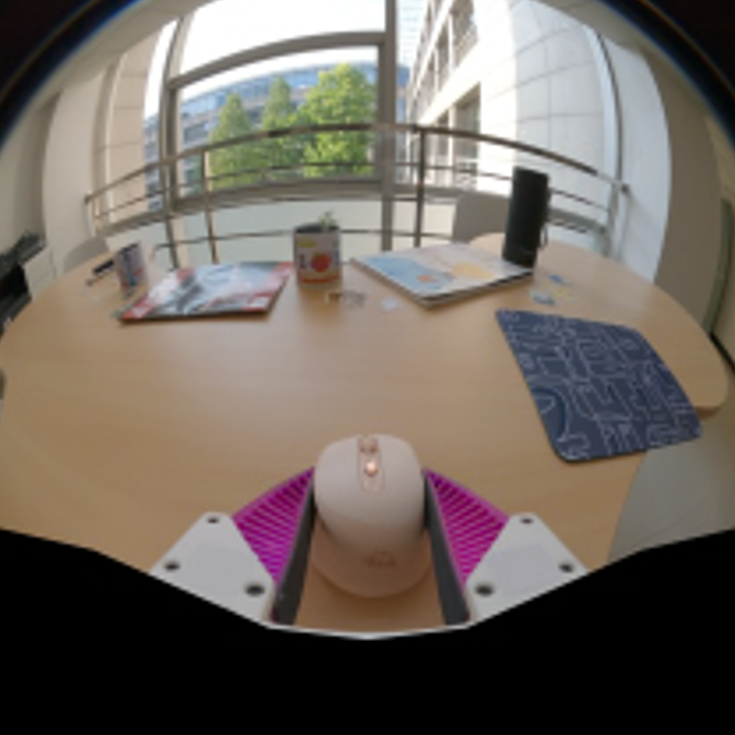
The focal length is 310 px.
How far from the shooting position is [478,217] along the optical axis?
1200 millimetres

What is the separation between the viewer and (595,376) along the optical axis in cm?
28.7

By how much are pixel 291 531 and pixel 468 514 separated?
0.068 metres

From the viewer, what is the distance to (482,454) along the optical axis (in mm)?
221

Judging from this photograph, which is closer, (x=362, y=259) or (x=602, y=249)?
(x=362, y=259)

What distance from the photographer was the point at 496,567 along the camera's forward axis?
0.237 ft

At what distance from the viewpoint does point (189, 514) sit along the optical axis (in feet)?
0.567

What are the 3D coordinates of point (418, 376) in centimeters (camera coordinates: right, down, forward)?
(4.9, 0.8, 29.4)

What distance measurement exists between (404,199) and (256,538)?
5.893ft

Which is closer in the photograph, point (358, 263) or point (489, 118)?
point (358, 263)

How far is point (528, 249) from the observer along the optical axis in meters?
0.553

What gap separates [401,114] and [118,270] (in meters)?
1.608

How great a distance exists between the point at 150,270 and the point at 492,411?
74.6 centimetres

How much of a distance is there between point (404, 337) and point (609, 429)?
0.808 feet

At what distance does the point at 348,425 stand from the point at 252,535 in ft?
0.509

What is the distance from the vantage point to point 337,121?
1.304m

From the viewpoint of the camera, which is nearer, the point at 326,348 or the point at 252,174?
the point at 326,348

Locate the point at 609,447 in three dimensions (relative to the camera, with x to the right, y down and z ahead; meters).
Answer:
(0.222, 0.075, 0.210)

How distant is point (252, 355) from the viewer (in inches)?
12.52

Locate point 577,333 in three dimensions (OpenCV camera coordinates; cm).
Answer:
(29.6, -4.5, 36.0)

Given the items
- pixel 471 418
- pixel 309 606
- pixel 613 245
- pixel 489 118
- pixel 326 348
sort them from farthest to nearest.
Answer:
pixel 613 245
pixel 489 118
pixel 326 348
pixel 471 418
pixel 309 606

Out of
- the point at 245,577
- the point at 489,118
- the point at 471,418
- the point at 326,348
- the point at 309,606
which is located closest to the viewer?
the point at 245,577

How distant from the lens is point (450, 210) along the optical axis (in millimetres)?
1602
